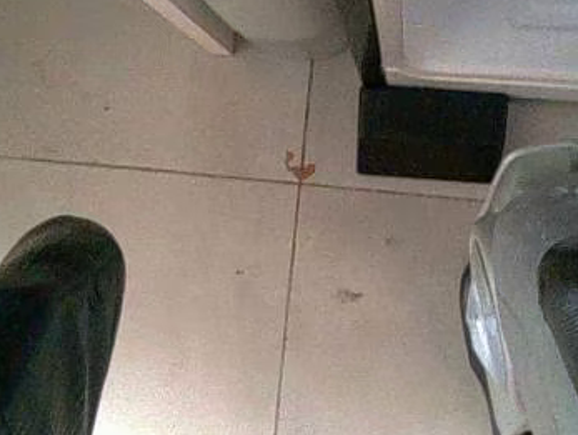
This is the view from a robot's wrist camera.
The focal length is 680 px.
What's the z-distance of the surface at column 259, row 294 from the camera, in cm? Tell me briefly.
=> The distance between the lens and the surface at column 259, row 294 is 56.6 cm.
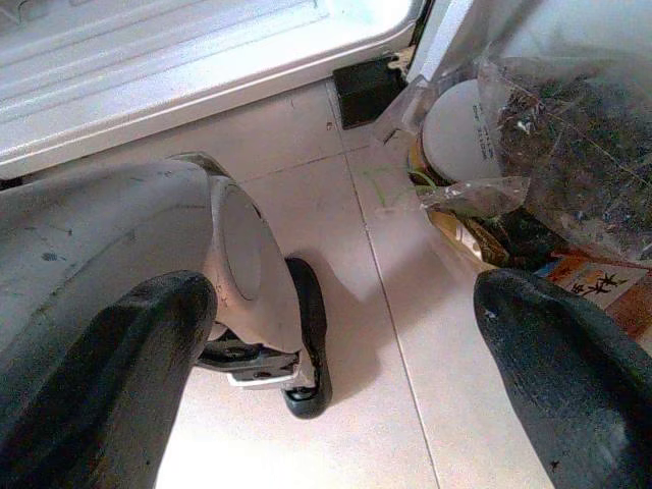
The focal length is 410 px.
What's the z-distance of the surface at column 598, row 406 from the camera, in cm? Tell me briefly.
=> The distance between the lens and the surface at column 598, row 406 is 6.3 cm.
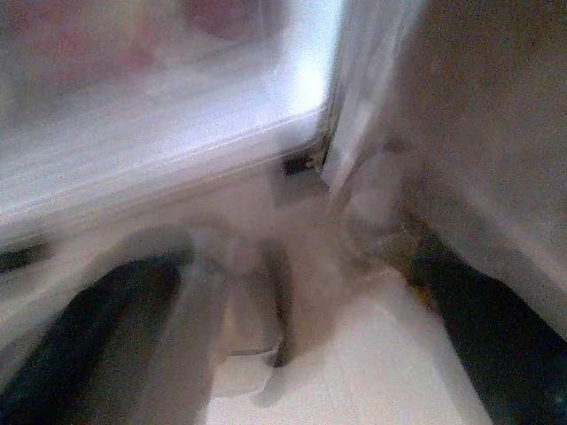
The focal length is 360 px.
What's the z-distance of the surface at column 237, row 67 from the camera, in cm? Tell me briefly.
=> The distance between the lens and the surface at column 237, row 67 is 51.2 cm.
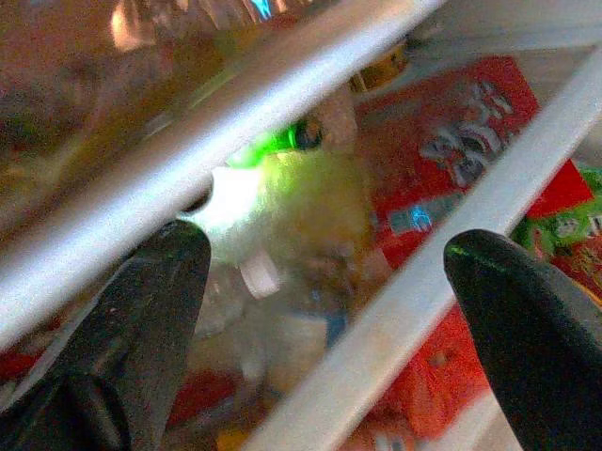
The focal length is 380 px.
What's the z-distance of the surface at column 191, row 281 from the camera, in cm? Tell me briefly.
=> The distance between the lens and the surface at column 191, row 281 is 8.3 cm.
